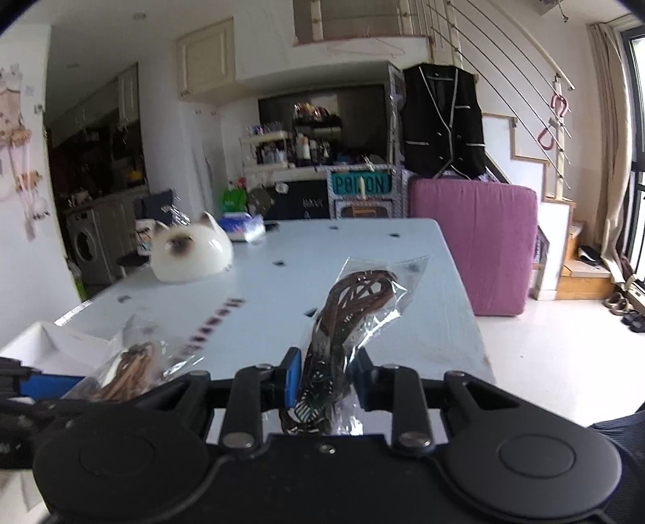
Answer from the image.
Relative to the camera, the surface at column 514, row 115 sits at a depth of 127.7 centimetres.
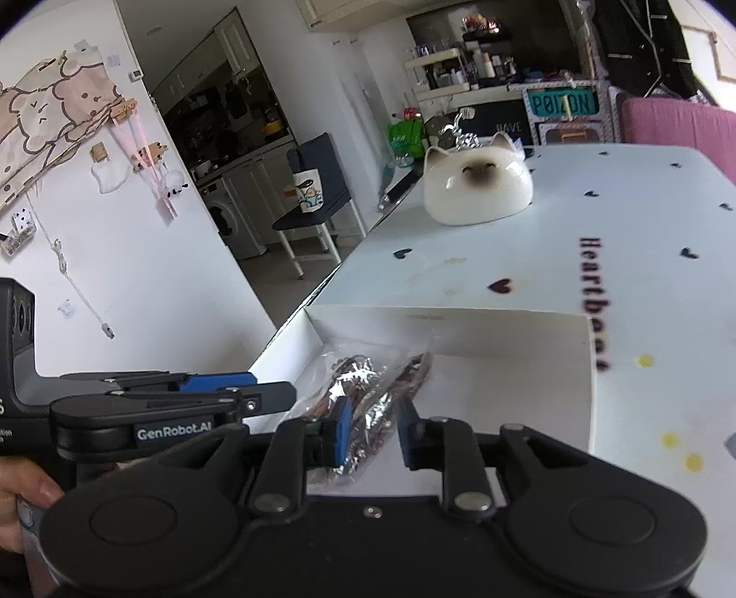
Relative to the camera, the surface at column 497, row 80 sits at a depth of 133.6 centimetres.
